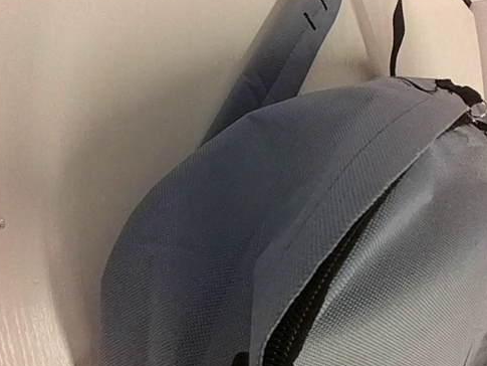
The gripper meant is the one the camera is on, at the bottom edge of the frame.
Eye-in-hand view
* **fingertip distance (the bag at <194, 255>) (centimetres):** 5
